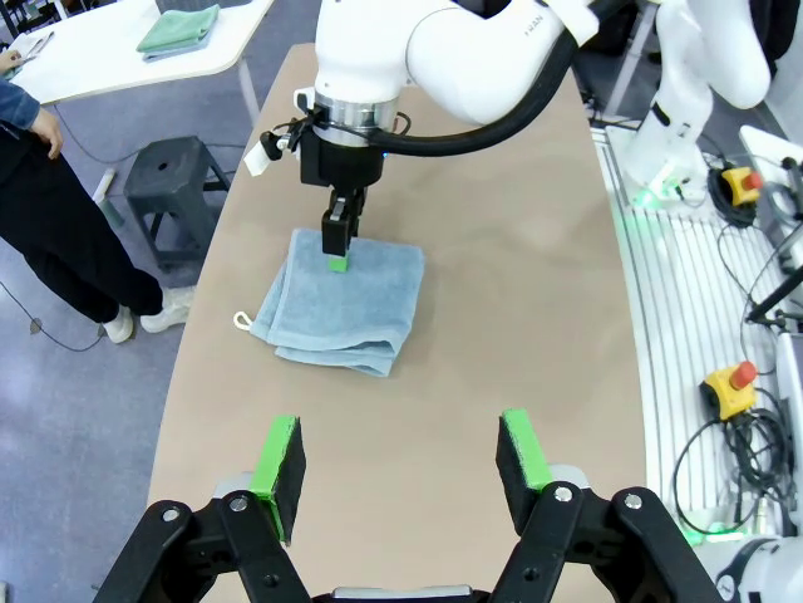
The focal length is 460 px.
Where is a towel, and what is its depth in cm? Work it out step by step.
Position in the image: (324, 317)
Edge pixels: (270, 289), (413, 314)
Apparent size = √((413 - 270)² + (314 - 289)²) = 145 px
Actual size ≈ 19.2 cm
Depth = focal length × actual size / apparent size = 460 × 19.2 / 145 = 60.9 cm
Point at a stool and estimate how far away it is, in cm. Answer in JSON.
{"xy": [166, 182], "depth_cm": 130.6}
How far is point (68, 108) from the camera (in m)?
2.182
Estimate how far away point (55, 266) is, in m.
1.104
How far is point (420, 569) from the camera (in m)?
0.438
